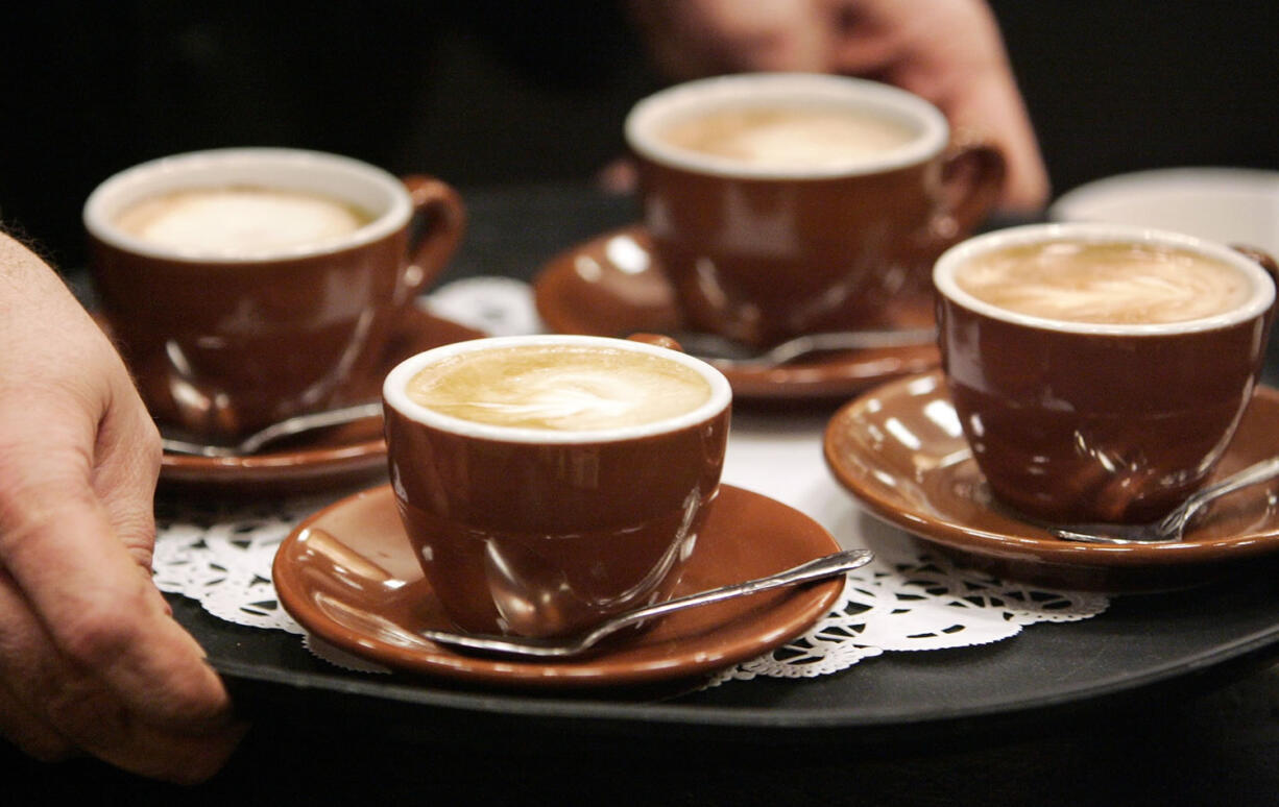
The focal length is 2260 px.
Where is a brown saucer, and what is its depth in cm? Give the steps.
Position in the image: (395, 596)
Edges: (276, 588), (837, 596)
Apparent span = sqrt((837 - 276)^2 + (596 - 588)^2) = 561 px
Real span ≈ 14.0 cm
Distance from the camera = focal length * real span / apparent span = 2260 * 14.0 / 561 = 56.4 cm
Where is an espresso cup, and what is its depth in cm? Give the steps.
Position in the image: (261, 279)
Edges: (102, 310), (460, 236)
Apparent span = sqrt((460 - 102)^2 + (310 - 236)^2) = 366 px
Real span ≈ 11.4 cm
Distance from the camera = focal length * real span / apparent span = 2260 * 11.4 / 366 = 70.4 cm
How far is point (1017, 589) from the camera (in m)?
0.607
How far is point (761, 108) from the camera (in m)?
0.866
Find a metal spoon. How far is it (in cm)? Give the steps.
Position in the image: (650, 610)
Edges: (428, 637), (872, 557)
Apparent span = sqrt((872 - 428)^2 + (637 - 557)^2) = 451 px
Real span ≈ 10.9 cm
Distance from the camera = focal length * real span / apparent span = 2260 * 10.9 / 451 = 54.6 cm
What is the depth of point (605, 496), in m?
0.534
